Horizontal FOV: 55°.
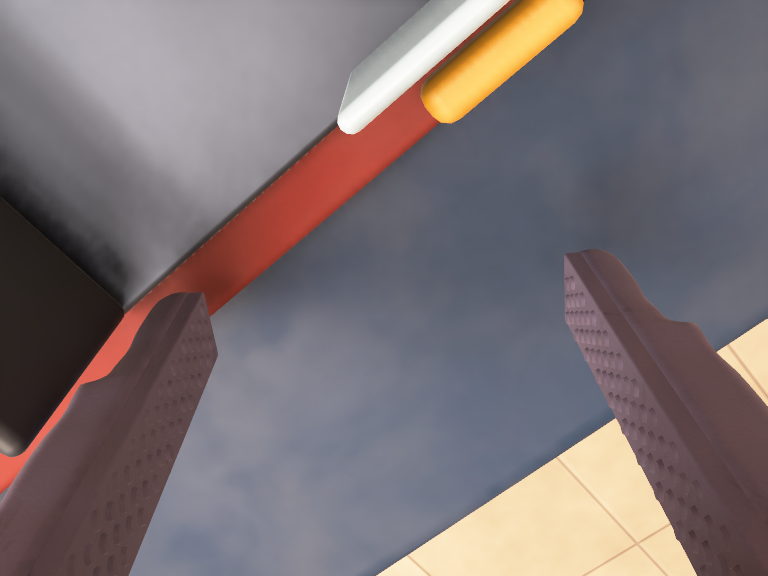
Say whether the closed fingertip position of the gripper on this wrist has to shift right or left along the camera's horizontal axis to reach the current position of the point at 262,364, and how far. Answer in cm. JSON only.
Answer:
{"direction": "left", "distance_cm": 3.3}

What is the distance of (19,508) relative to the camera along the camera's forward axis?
101mm

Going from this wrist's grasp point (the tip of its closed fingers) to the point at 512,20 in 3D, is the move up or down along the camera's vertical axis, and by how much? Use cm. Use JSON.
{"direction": "up", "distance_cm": 4.3}

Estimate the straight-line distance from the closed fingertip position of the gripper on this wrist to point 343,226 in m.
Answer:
0.02

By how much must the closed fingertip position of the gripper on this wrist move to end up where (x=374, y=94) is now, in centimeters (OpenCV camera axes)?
(-0.2, -3.2, -6.3)

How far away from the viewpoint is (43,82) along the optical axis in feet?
0.51

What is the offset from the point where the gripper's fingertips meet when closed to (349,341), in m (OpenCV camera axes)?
(-0.010, 0.010, 0.024)

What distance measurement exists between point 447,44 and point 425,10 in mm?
36

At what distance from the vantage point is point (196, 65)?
153 mm

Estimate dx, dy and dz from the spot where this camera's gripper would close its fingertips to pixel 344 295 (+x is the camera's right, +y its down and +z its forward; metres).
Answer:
(-0.011, -0.002, 0.019)

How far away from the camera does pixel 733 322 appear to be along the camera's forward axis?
7.48 inches

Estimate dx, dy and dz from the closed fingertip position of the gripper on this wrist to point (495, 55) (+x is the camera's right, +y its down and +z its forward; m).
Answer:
(0.016, -0.039, -0.058)

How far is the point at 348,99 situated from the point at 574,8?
0.04 metres

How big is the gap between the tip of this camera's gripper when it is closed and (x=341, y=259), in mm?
21

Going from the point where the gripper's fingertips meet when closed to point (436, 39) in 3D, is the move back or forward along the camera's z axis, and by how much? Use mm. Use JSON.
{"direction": "back", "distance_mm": 66}

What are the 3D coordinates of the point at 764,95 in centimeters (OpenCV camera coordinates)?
(8.6, -4.4, 16.7)

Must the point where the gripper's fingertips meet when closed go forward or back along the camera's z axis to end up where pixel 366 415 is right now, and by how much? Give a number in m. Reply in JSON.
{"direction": "forward", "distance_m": 0.033}

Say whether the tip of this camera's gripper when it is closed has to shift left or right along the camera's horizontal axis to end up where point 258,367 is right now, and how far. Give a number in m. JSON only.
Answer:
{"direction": "left", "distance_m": 0.034}

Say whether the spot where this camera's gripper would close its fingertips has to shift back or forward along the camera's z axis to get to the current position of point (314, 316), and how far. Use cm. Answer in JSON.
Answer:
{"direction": "forward", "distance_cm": 2.1}

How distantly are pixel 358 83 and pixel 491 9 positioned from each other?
0.03 m
